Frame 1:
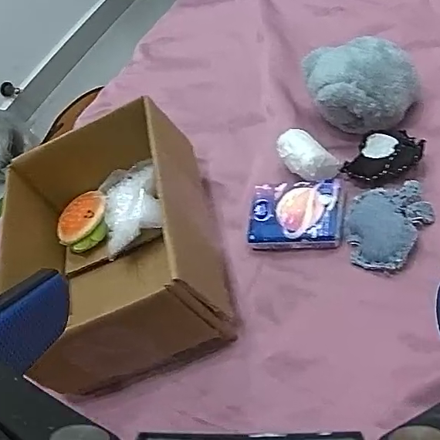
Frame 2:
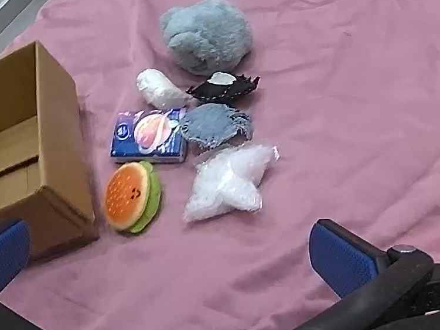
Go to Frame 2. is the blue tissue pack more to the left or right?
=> left
